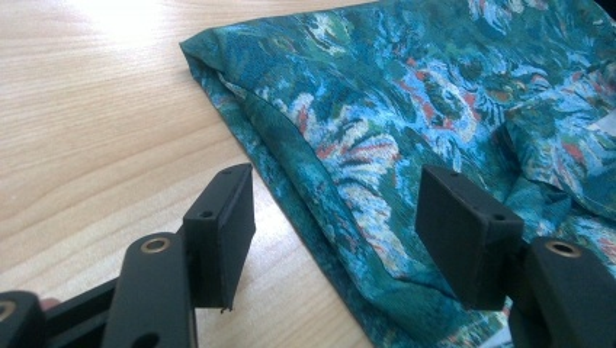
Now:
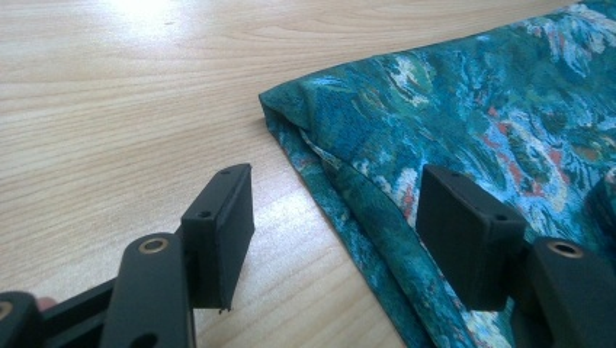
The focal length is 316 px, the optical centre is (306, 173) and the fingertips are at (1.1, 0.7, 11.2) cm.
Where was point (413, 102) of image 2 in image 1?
[329, 51]
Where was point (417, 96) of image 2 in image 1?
[334, 46]
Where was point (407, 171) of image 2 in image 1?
[304, 95]
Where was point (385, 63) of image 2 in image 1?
[304, 19]
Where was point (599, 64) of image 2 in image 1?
[519, 23]
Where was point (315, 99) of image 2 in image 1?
[225, 42]
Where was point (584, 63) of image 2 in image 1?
[505, 22]
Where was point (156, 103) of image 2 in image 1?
[89, 57]
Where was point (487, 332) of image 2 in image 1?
[378, 229]
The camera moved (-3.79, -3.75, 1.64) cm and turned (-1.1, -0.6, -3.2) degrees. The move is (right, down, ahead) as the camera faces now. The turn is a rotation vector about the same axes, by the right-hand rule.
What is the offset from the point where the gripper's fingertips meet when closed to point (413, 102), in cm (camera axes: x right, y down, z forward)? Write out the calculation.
In image 1: (329, 51)
Lens distortion: small
With the camera's turn undone = (329, 51) rotated by (1.1, 0.6, 3.2) degrees = (340, 45)
Parallax in x = 340 - 413 = -73 px
Pixels from centre = 340 - 306 = 34 px
Depth = (focal length * move right - pixels from centre * move ahead) / parallax = (316 * (-3.79) - 34 * 1.64) / (-73) = (-1197.64 - 55.76) / (-73) = -1253.4 / (-73) = 17.2 cm
Right of the camera = (x - centre x) * depth / focal length = (413 - 306) * 17.2 / 316 = 5.8 cm
Down from the camera = (y - centre y) * depth / focal length = (102 - 173) * 17.2 / 316 = -3.9 cm
Offset = (right, down, depth) - fingertips = (5.8, -3.9, 17.2) - (1.1, 0.7, 11.2) = (4.7, -4.6, 6.0) cm
Between the fingers? no
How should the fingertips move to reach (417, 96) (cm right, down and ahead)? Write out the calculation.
In image 1: (334, 46)
Lens distortion: small
With the camera's turn undone = (334, 46) rotated by (1.1, 0.6, 3.2) degrees = (345, 41)
Parallax in x = 345 - 417 = -72 px
Pixels from centre = 345 - 306 = 39 px
Depth = (focal length * move right - pixels from centre * move ahead) / parallax = (316 * (-3.79) - 39 * 1.64) / (-72) = (-1197.64 - 63.96) / (-72) = -1261.6 / (-72) = 17.5 cm
Right of the camera = (x - centre x) * depth / focal length = (417 - 306) * 17.5 / 316 = 6.1 cm
Down from the camera = (y - centre y) * depth / focal length = (96 - 173) * 17.5 / 316 = -4.3 cm
Offset = (right, down, depth) - fingertips = (6.1, -4.3, 17.5) - (1.1, 0.7, 11.2) = (5.0, -5.0, 6.3) cm
Between the fingers? no
